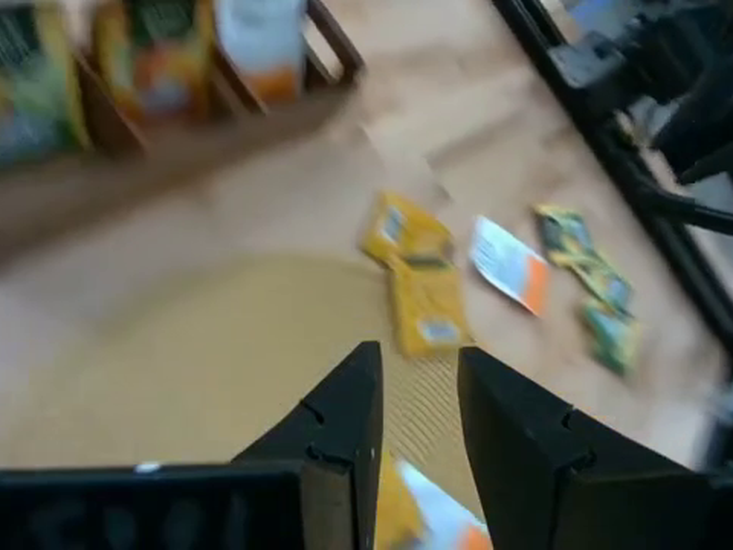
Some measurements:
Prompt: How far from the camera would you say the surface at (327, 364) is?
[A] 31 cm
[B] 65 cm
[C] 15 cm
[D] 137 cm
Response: [A] 31 cm

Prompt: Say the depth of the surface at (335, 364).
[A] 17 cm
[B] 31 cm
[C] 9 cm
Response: [B] 31 cm

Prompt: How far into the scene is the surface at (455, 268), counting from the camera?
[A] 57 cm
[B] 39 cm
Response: [B] 39 cm

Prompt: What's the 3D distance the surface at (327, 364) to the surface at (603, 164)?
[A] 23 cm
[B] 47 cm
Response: [B] 47 cm

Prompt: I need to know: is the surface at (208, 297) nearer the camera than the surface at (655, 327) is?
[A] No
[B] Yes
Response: [B] Yes

